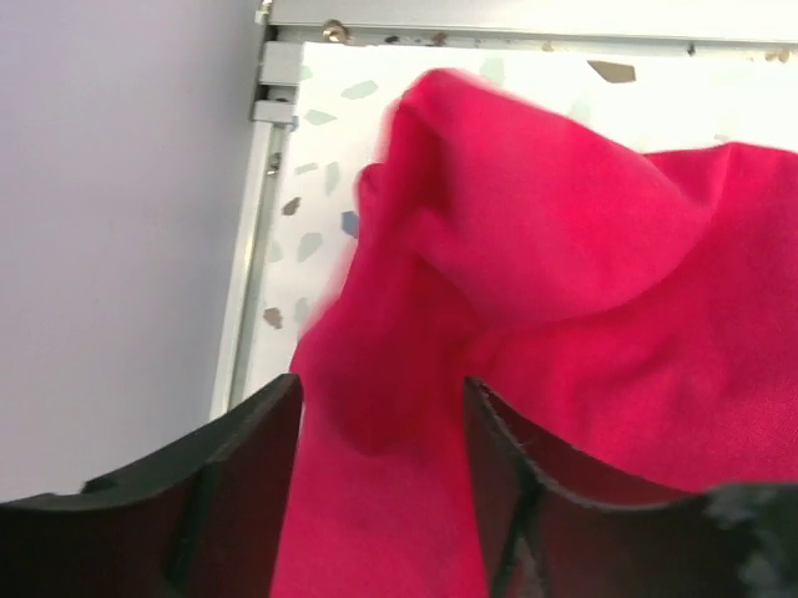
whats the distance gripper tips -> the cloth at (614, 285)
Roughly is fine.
~8 centimeters

